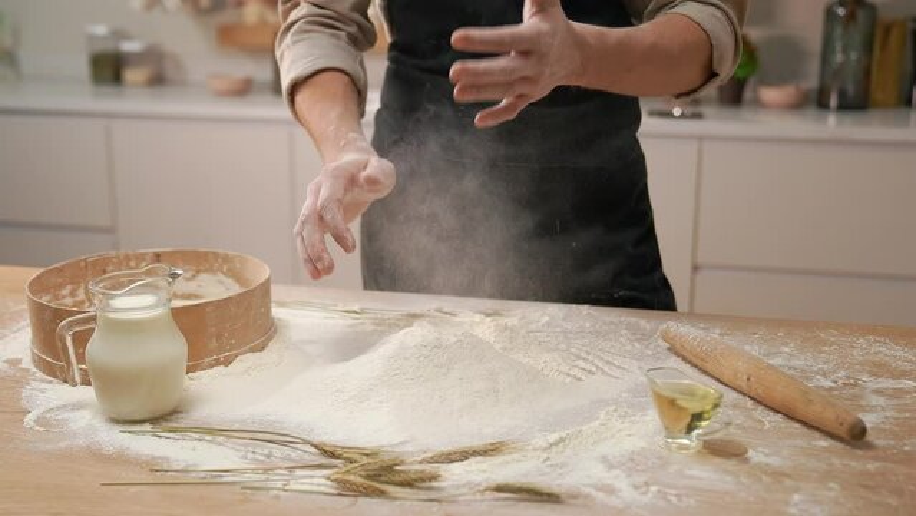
| more distant of the jar on shelf at pixel (103, 55) / the glass milk jug at pixel (131, 344) | the jar on shelf |
| the wooden rolling pin at pixel (763, 381) depth (from camera) | 6.4 ft |
| true length of the jar on shelf at pixel (103, 55) | 0.5 ft |
| the glass milk jug at pixel (131, 344)_width | 0.5 ft |
| required jaw opening for the jar on shelf at pixel (103, 55) | 0.3 ft |
